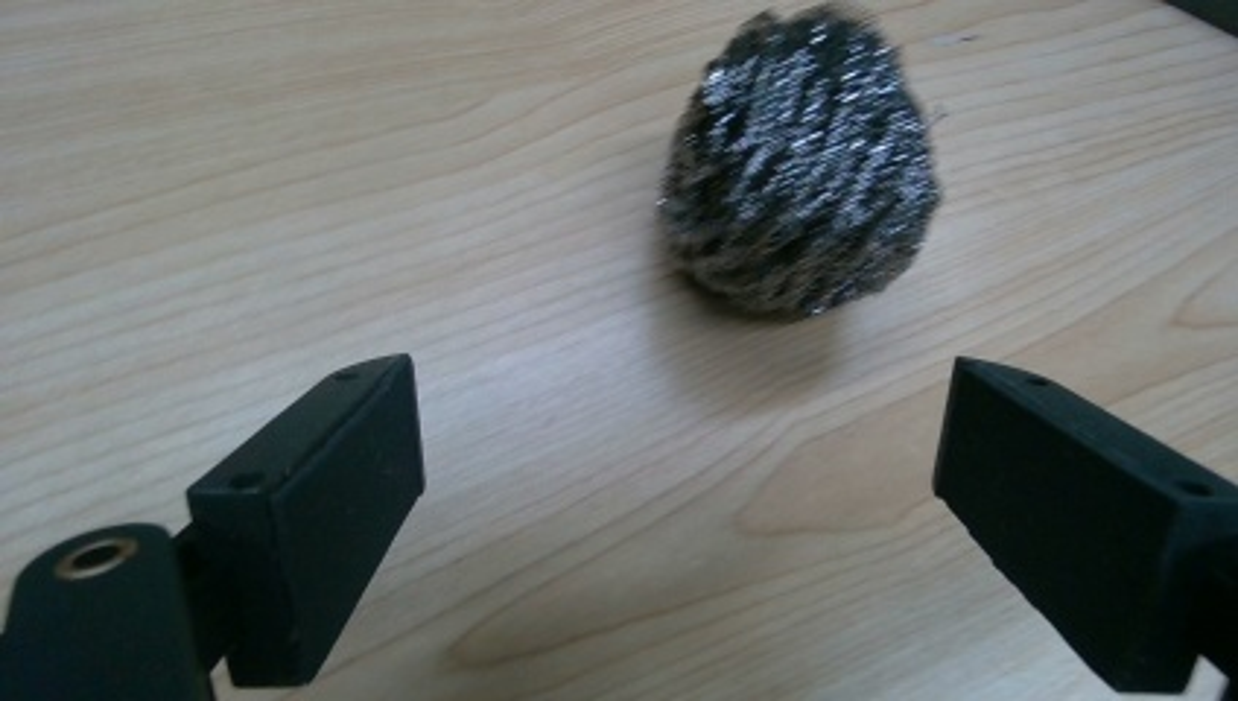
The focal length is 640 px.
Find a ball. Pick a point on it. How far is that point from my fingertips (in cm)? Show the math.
Where the fingertips would meet: pixel (673, 393), depth ~ 11.4 cm
Ball: pixel (801, 165), depth ~ 11.8 cm
Ahead = object depth - fingertip depth = 11.8 - 11.4 = 0.4 cm
Right of the fingertips ~ 2.4 cm
Down from the fingertips ~ -4.2 cm
Total distance = sqrt(ahead**2 + right**2 + down**2) = sqrt(0.4**2 + 2.4**2 + (-4.2)**2) = 4.9 cm
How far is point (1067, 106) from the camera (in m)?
0.20
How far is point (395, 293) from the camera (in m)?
0.15
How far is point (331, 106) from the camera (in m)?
0.17
